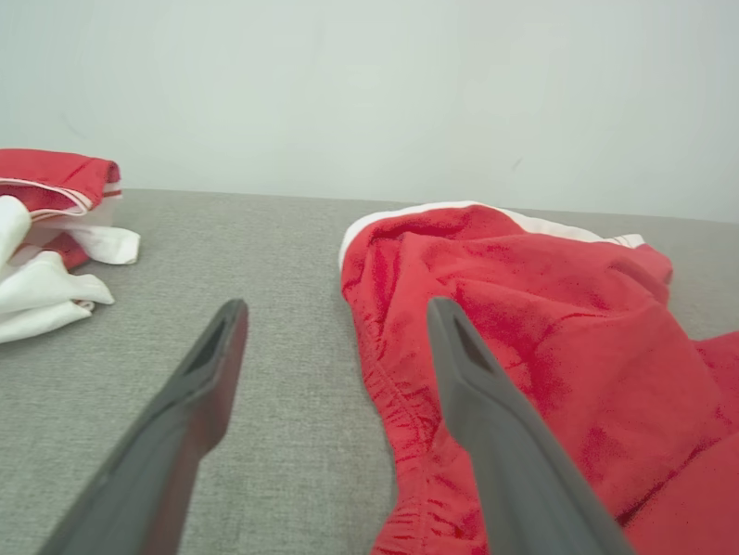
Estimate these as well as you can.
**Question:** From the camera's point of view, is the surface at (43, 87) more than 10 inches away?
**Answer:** Yes.

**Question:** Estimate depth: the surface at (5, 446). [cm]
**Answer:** Approximately 18.7 centimetres.

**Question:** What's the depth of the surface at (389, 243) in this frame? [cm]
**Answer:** Approximately 26.8 centimetres.

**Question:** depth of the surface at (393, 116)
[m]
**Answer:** Approximately 0.590 metres.

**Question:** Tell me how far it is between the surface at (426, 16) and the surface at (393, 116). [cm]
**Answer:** Approximately 11.5 centimetres.

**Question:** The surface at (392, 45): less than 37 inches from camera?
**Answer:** Yes.

